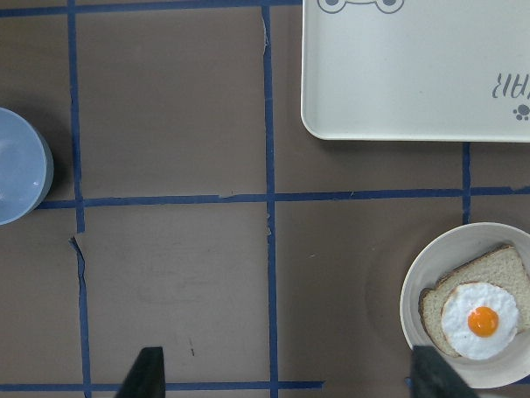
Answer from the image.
[INFO] measured depth of the bread (inches): 18.9
[INFO] the bread left-right relation to gripper: right
